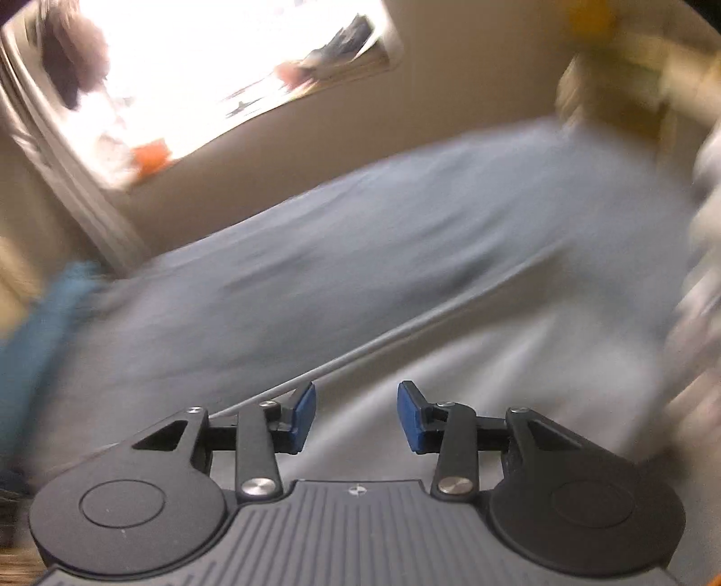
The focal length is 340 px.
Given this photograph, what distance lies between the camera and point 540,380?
0.849 feet

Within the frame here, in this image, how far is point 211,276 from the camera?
59.0 cm

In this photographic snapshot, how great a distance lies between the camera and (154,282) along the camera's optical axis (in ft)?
2.295

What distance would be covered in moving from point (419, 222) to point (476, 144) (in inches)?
10.62

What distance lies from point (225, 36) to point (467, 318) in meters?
1.974

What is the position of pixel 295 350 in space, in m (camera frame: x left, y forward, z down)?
(0.078, 0.388, 0.047)

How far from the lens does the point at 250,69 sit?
56.82 inches

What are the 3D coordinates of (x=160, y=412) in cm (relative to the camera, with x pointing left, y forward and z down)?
(28.3, 39.7, 14.4)

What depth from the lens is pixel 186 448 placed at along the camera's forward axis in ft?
0.218

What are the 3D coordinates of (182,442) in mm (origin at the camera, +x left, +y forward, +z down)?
(44, 69, 32)

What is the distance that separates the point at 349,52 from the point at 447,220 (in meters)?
1.106

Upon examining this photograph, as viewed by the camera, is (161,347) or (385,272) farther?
(161,347)

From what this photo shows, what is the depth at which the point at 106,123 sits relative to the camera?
4.527 feet

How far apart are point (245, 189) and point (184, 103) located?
0.927m

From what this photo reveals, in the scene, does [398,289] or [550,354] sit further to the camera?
[398,289]

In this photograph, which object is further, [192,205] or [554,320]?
[192,205]

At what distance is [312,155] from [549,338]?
1199 mm

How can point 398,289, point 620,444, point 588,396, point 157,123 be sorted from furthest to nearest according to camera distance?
1. point 157,123
2. point 398,289
3. point 588,396
4. point 620,444

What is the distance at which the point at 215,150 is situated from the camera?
3.897ft

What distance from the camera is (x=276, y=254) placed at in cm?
55.3

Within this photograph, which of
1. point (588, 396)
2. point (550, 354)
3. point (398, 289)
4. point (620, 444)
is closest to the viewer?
point (620, 444)

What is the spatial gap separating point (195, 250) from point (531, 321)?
70.5 cm

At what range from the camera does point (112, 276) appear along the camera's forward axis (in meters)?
1.214
